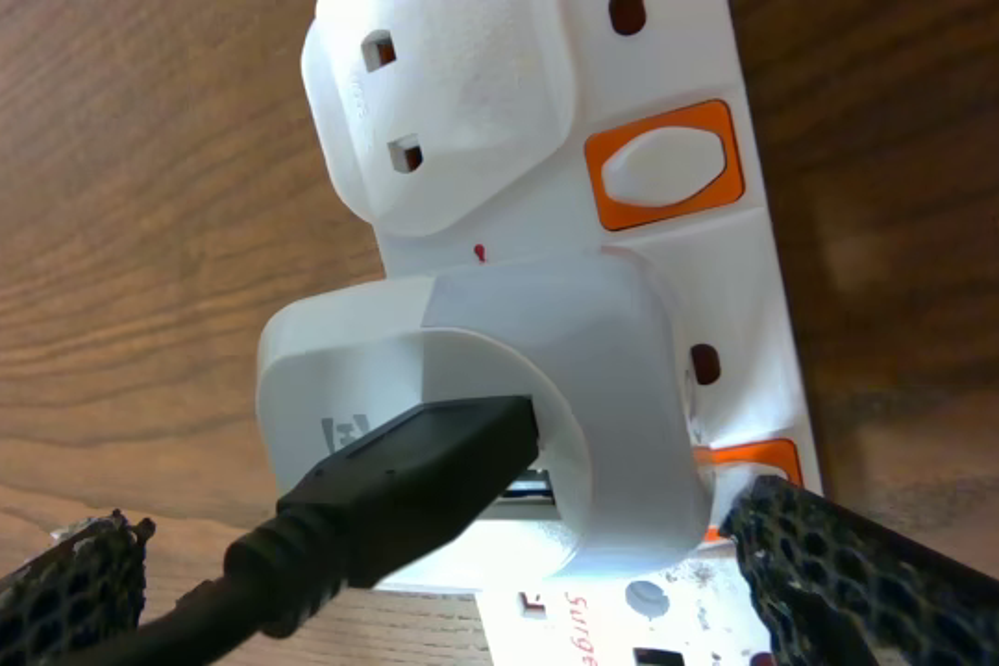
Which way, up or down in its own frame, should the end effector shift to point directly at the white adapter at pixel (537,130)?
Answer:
Up.
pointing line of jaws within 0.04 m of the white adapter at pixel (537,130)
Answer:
No.
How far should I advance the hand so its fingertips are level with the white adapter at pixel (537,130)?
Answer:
2.7 cm.
